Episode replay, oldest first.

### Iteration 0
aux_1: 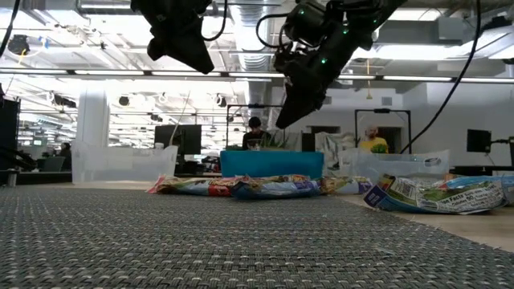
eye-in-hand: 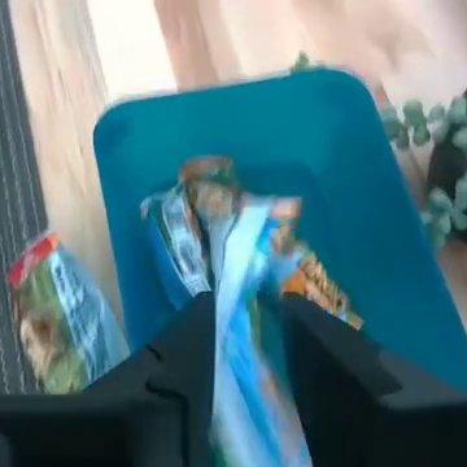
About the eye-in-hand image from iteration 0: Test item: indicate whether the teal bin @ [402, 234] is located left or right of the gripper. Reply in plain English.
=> Right, I think.

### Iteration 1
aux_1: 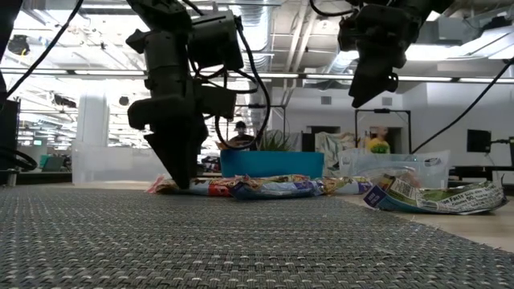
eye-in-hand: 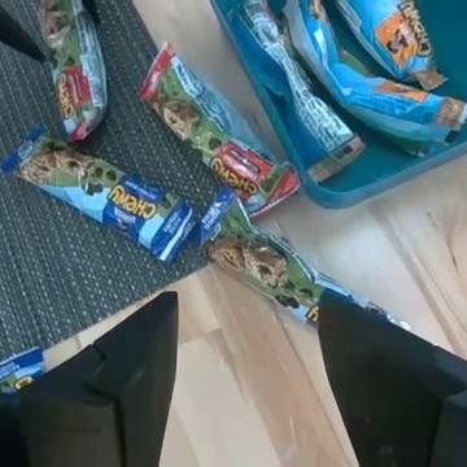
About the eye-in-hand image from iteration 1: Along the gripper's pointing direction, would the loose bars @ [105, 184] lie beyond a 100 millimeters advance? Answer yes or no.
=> Yes.
